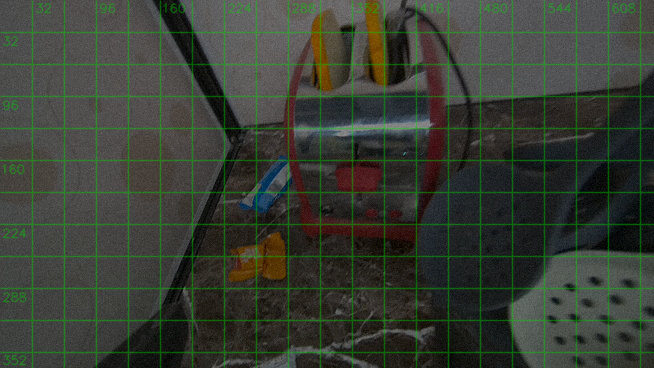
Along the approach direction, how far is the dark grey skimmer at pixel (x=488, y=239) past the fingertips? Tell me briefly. 7 centimetres.
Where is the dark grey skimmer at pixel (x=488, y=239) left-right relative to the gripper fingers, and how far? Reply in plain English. Roughly 12 centimetres to the right for the dark grey skimmer at pixel (x=488, y=239).
